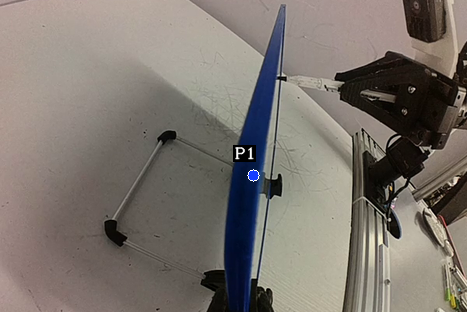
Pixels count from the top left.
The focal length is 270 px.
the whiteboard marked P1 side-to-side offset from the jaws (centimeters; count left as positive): -0.2
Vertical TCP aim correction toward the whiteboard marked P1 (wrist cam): up
